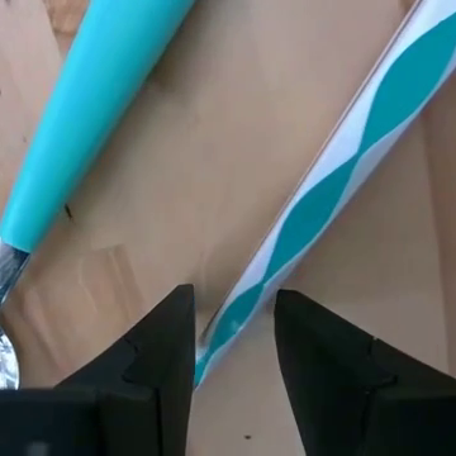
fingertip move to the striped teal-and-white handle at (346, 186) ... Right 2 centimetres, then up 3 centimetres, then back 0 centimetres
